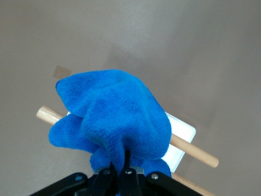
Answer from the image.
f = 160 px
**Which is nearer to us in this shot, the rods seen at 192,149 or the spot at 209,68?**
The nearer one is the rods seen at 192,149.

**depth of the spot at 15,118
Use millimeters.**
Around 302 mm.

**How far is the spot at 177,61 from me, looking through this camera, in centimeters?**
It's about 31.6 cm away.

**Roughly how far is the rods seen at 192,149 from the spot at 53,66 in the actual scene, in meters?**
Around 0.283 m.

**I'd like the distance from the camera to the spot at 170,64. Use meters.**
Approximately 0.315 m.

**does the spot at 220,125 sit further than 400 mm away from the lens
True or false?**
False

